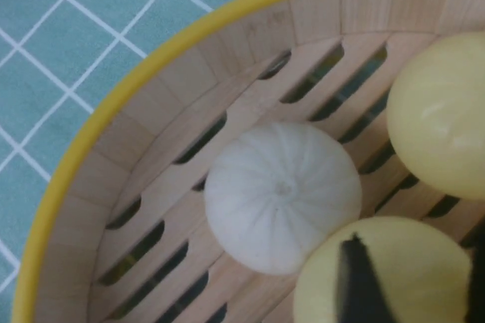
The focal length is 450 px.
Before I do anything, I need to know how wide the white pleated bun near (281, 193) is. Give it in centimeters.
5.2 centimeters
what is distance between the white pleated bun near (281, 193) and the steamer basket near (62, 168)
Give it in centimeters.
7.4 centimeters
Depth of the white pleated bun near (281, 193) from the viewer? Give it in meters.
0.141 meters
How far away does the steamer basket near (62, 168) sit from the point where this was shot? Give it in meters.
0.153 meters
